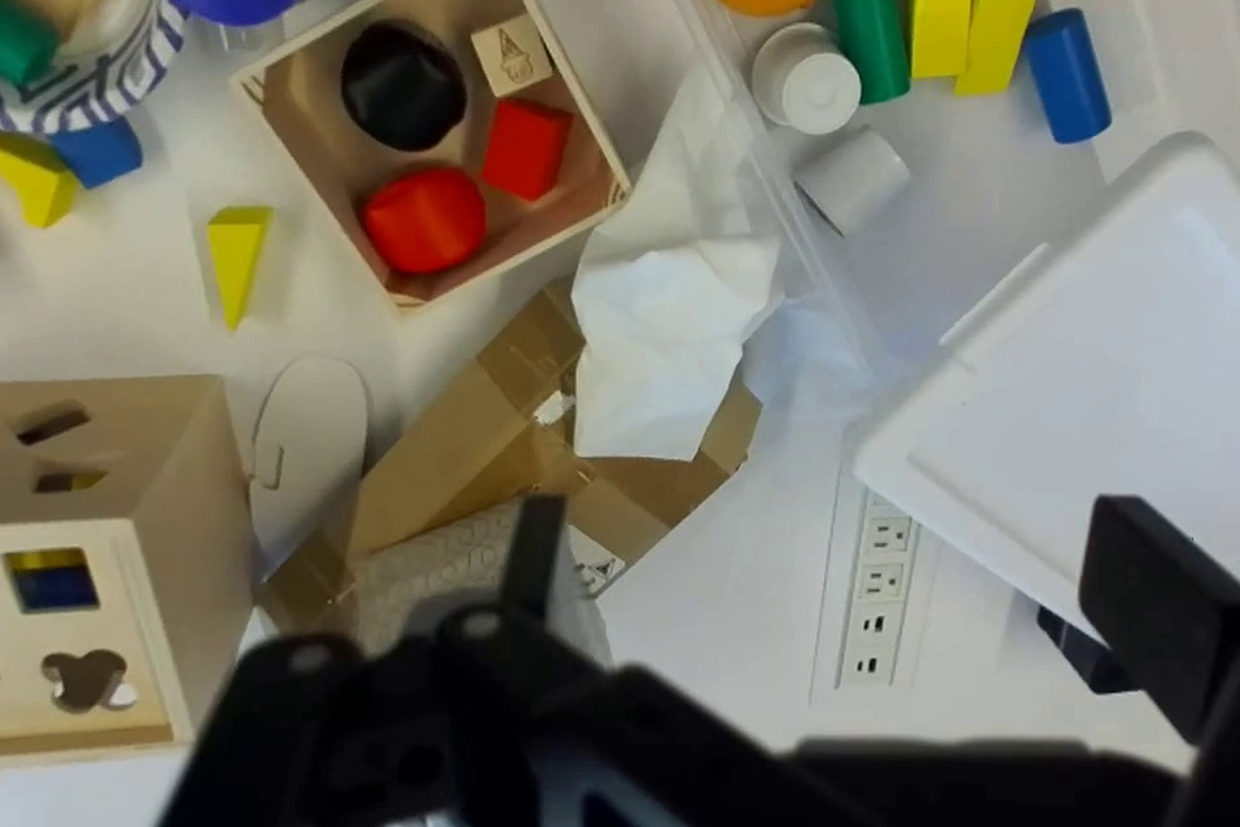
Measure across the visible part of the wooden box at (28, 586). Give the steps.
Physical size ≈ 19.1 cm
Edges: (17, 383), (39, 757)
Size in the image = √((39 - 17)² + (757 - 383)²) = 375 px
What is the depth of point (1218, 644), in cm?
11.9
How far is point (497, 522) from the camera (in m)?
0.502
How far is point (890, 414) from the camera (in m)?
0.444
